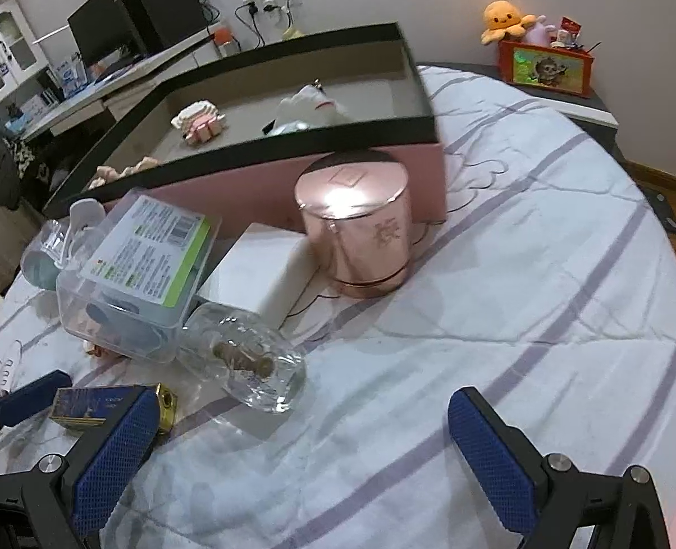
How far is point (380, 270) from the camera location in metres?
0.146

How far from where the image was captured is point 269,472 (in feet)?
0.368

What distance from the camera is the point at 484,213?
0.171 metres

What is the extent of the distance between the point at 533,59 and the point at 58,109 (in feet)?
7.477

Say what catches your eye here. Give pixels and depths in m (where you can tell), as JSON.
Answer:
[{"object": "blue box", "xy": [100, 405], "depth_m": 0.122}, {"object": "rose-gold tin", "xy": [354, 228], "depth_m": 0.127}, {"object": "white box", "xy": [258, 267], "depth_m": 0.156}, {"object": "clear glass bottle", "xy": [247, 357]}]

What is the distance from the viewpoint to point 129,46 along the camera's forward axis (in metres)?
1.221

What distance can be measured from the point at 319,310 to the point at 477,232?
0.088m

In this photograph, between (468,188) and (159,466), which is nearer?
(159,466)

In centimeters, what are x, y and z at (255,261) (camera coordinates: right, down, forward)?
(-3.8, -0.6, 15.8)

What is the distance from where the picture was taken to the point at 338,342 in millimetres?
143

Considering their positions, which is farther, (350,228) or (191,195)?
(191,195)

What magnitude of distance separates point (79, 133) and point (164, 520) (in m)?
2.148

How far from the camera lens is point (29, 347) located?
6.99 inches

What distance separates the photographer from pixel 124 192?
17.8 cm

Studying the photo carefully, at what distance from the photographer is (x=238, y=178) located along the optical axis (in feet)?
0.545

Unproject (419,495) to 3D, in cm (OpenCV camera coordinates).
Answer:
(2.9, 7.3, 9.7)

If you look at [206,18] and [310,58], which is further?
[206,18]

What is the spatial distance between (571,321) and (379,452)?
0.318 ft
